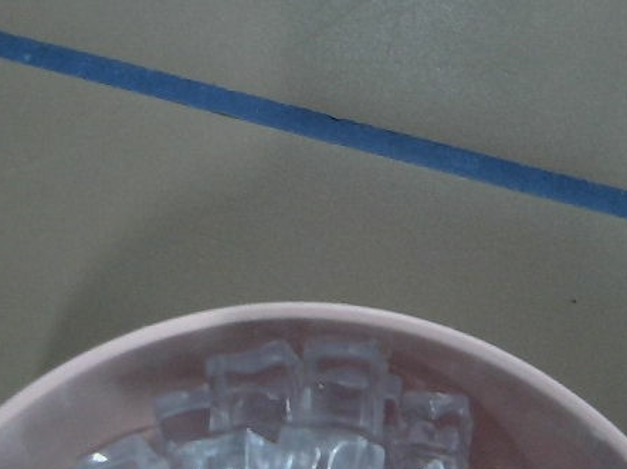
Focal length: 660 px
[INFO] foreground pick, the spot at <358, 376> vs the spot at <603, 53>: the spot at <358, 376>
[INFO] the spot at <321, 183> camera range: 24.2 cm
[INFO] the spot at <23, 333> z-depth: 23.9 cm
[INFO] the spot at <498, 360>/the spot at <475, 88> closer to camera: the spot at <498, 360>
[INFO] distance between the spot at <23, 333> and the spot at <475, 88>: 19.0 cm
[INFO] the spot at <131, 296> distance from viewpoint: 24.0 cm
